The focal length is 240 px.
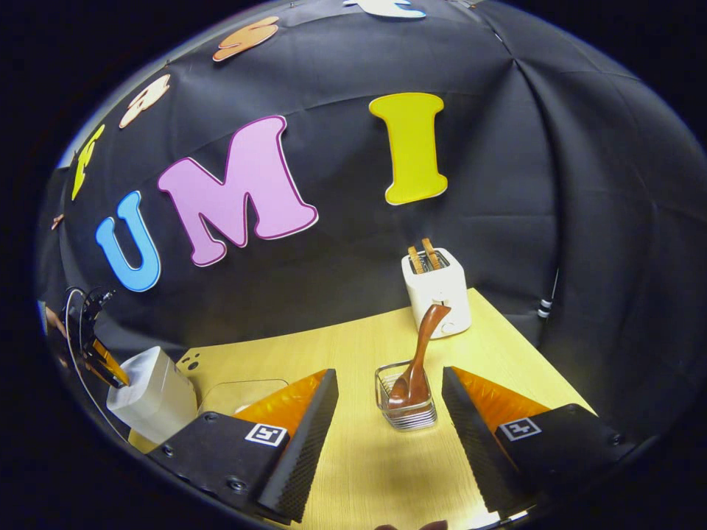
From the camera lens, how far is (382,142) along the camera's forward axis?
43.8cm

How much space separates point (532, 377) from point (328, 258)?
0.529 meters

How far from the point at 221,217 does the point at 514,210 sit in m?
0.717

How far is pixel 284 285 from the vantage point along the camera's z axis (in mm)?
607

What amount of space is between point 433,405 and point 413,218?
46.2 cm

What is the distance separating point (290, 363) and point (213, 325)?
1.087 ft

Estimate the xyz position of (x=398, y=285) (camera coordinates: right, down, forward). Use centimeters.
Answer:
(12.3, 6.6, 64.2)

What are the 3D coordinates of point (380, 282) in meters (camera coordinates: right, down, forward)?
(0.072, 0.053, 0.631)

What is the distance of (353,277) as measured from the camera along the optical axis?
24.32 inches

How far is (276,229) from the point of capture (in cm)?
50.7

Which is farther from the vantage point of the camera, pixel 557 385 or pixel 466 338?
pixel 466 338

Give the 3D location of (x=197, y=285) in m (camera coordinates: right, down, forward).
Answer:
(-0.452, 0.063, 0.571)

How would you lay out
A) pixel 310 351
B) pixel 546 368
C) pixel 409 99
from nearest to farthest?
1. pixel 546 368
2. pixel 409 99
3. pixel 310 351

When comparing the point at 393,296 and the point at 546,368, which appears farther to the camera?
the point at 393,296

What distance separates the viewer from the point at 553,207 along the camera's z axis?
43.5 cm

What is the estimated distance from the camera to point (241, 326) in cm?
67.1

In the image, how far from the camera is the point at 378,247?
58.2 centimetres

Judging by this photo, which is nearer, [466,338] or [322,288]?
[466,338]

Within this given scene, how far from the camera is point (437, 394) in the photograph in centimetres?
32.7

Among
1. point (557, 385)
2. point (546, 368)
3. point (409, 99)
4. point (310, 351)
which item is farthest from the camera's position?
point (310, 351)

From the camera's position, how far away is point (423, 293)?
442mm

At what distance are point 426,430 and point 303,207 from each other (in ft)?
1.740

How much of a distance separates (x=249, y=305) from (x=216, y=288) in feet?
0.366
